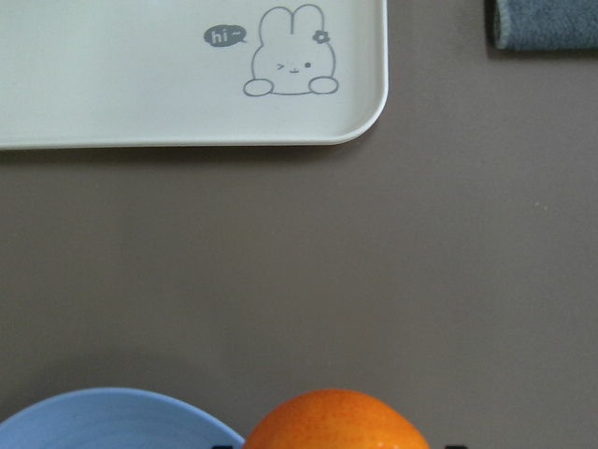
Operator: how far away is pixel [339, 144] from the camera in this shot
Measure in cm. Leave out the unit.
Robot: 26.5
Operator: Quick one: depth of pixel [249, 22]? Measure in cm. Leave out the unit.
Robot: 28.6
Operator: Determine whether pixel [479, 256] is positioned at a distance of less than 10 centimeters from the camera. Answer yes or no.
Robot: no
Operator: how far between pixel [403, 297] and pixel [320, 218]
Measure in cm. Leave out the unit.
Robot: 6.6
